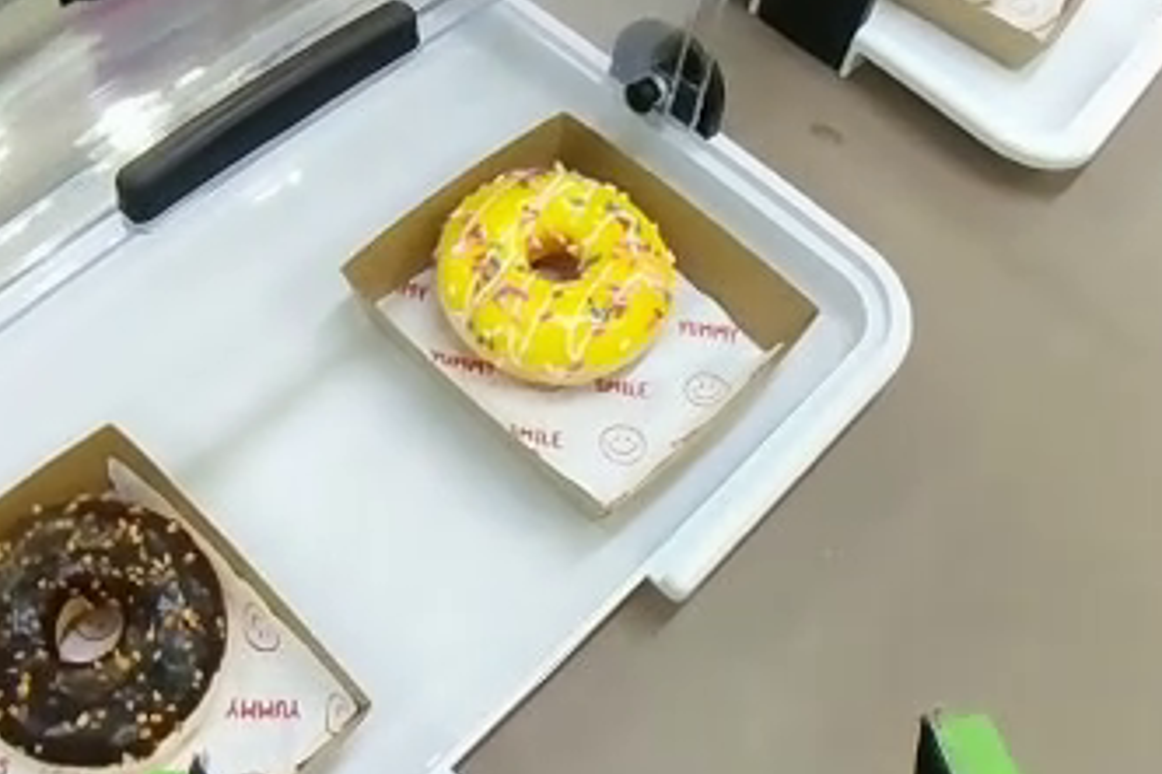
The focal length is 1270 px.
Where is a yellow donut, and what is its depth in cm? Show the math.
Location: (554, 278)
Edges: (439, 276), (673, 276)
Apparent span = 673 - 439 = 234 px
True span ≈ 9.1 cm
Depth = focal length · true span / apparent span = 1270 · 9.1 / 234 = 49.4 cm
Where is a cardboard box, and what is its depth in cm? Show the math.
Location: (764, 313)
Edges: (448, 183), (720, 425)
Apparent span = √((720 - 448)² + (425 - 183)²) = 364 px
True span ≈ 14.5 cm
Depth = focal length · true span / apparent span = 1270 · 14.5 / 364 = 50.6 cm
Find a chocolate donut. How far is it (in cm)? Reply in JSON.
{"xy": [96, 555], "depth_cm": 40.7}
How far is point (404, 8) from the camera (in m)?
0.321
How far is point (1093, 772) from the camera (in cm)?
44.3
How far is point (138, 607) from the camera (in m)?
0.399
